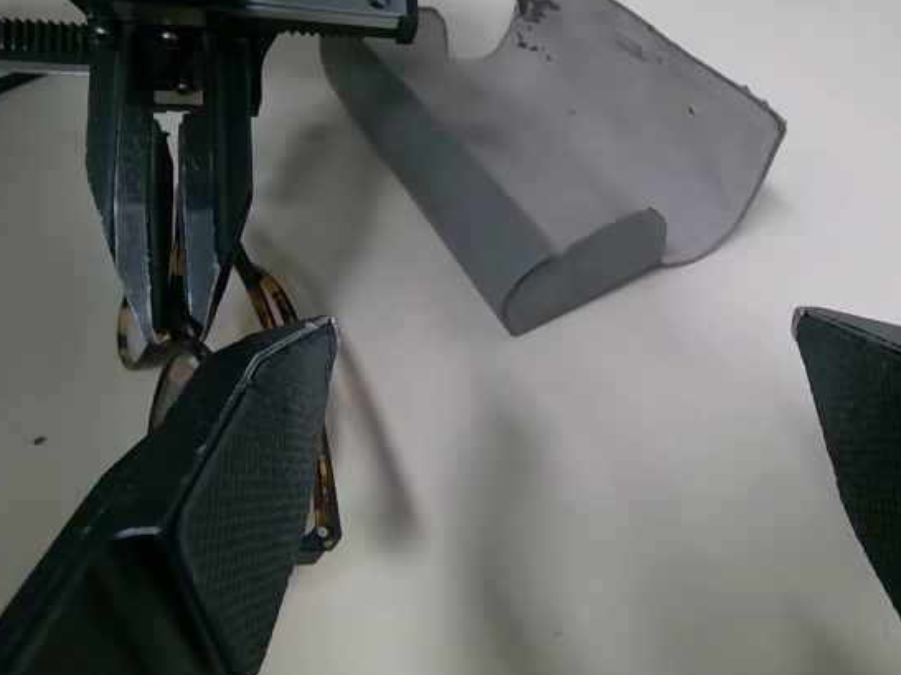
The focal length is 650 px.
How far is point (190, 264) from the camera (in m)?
0.14
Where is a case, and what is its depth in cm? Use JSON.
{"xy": [545, 152], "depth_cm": 25.7}
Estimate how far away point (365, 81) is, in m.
0.24
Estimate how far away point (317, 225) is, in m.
0.23
